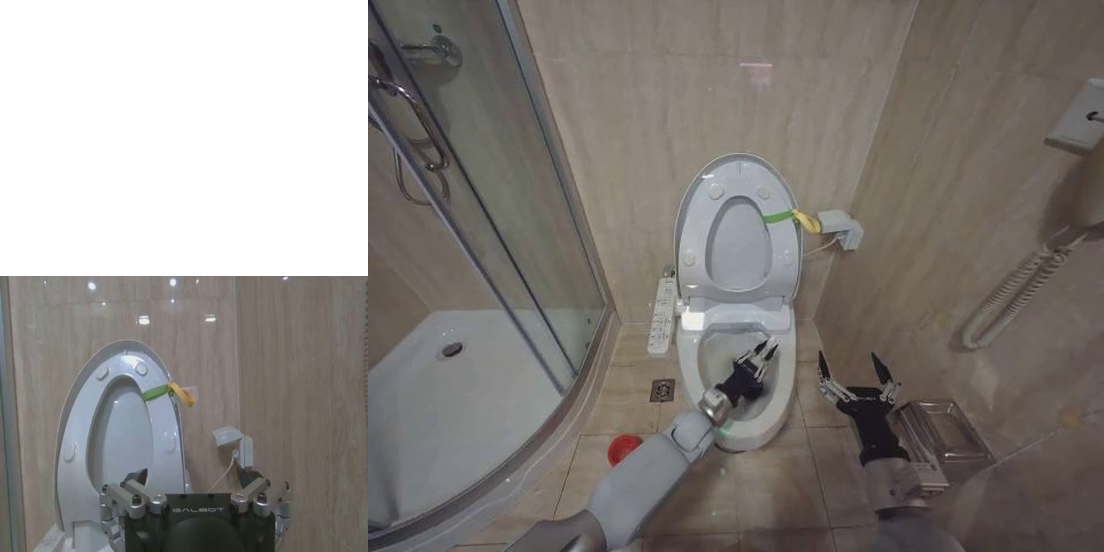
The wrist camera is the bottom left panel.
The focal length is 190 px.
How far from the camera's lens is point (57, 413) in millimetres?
880

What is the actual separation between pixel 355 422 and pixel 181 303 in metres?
0.784

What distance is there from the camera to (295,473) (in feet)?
1.591

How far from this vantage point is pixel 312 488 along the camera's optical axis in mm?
421

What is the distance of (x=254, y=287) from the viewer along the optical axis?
698mm

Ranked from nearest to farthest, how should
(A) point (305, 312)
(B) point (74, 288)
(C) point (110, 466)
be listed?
(A) point (305, 312)
(C) point (110, 466)
(B) point (74, 288)

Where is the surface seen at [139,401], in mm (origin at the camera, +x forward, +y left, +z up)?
(640, 161, 42)

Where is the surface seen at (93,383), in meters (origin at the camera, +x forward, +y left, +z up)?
(0.612, 0.306, 0.084)

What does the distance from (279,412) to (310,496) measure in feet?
0.653

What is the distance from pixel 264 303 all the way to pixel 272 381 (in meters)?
0.207

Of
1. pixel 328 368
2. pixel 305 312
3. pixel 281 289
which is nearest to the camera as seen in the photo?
pixel 328 368

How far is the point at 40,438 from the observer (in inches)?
34.44

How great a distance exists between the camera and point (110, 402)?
2.066ft

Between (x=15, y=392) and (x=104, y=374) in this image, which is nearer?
(x=104, y=374)

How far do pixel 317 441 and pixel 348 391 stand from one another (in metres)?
0.107

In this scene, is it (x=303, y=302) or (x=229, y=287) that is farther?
(x=229, y=287)

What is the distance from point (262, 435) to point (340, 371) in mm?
354

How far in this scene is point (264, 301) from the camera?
626 mm

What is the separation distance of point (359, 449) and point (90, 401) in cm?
67.4

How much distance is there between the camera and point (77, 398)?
606 mm

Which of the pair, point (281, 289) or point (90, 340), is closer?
point (281, 289)

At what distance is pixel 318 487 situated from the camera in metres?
0.402

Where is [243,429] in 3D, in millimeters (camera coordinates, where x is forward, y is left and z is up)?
(863, -268, -42)
